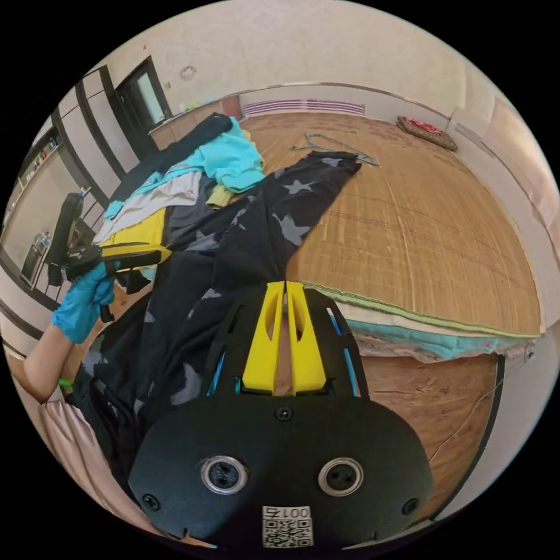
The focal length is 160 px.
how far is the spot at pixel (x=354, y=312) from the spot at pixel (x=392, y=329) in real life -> 71 millimetres
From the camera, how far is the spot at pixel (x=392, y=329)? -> 211 millimetres
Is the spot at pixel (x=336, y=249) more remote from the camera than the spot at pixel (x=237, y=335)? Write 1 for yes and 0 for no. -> 1
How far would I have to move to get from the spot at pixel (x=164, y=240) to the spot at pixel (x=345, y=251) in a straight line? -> 392 millimetres
